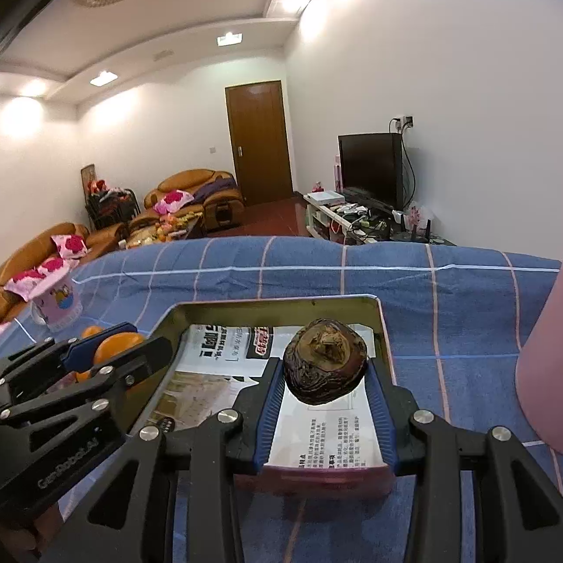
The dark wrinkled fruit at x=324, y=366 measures 3.9 cm across.
